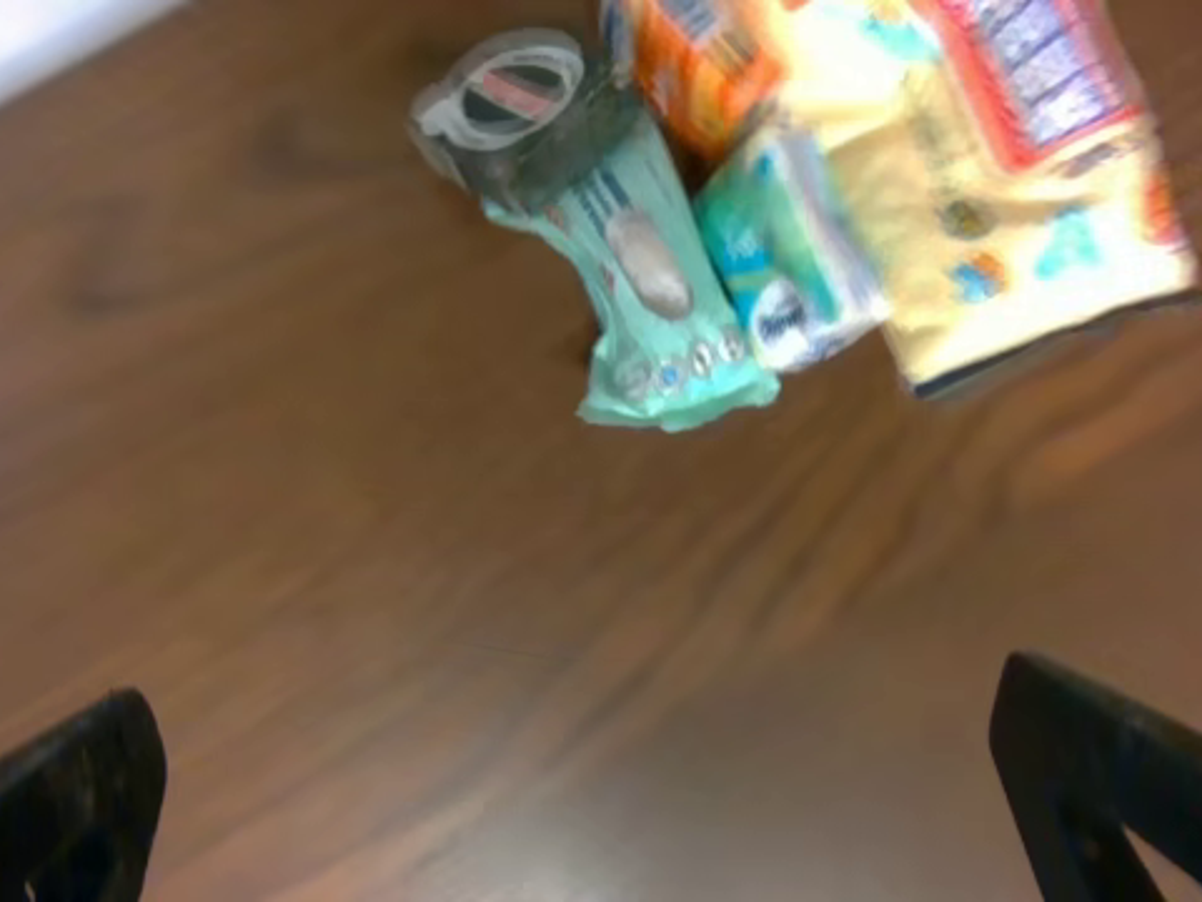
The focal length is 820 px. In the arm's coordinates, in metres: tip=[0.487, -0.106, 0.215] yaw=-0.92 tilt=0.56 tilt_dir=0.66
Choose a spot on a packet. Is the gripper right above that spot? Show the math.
Packet: pixel (772, 214)
Spot straight below the gripper: (561, 611)
Offset right in the picture: about 0.067 m
Offset up in the picture: about 0.130 m
Picture right, in the arm's axes = (cos(yaw), sin(yaw)) = (cos(-0.92), sin(-0.92)) = (0.606, -0.796)
Picture up, in the arm's axes = (-sin(yaw), cos(yaw)) = (0.796, 0.606)
Move = offset right * picture right + offset up * picture up = 0.067 * (0.606, -0.796) + 0.130 * (0.796, 0.606) = (0.144, 0.025) m
Target = tip + move = (0.487, -0.106) + (0.144, 0.025) = (0.631, -0.081) m
Length of the move = sqrt(0.144^2 + 0.025^2) = 0.146 m
Lined up (within 0.02 m)? 0.146 >= 0.02, so no
